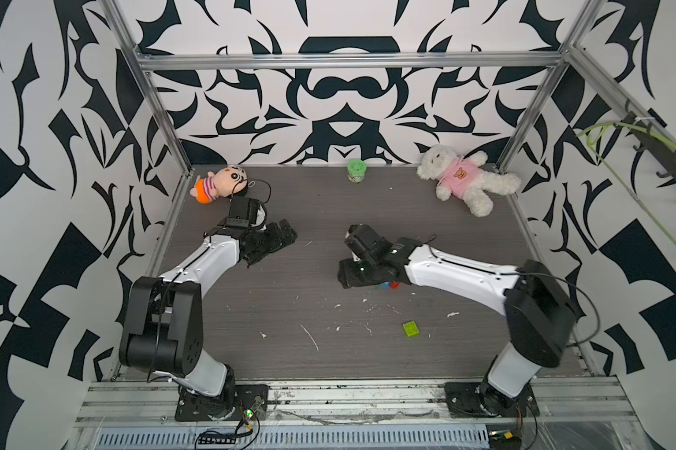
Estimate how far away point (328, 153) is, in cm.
121.9
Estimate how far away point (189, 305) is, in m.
0.449
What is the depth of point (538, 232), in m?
1.092
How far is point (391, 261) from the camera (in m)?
0.621
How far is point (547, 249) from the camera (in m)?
1.031
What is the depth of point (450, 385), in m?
0.773
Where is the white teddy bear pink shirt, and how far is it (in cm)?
(462, 178), 108.5 cm
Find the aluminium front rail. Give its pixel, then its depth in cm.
(572, 405), 75.1 cm
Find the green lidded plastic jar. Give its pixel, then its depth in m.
(356, 167), 1.155 m
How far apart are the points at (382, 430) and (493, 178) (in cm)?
77.7
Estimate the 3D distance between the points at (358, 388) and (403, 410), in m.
0.109
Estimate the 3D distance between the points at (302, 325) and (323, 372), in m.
0.124
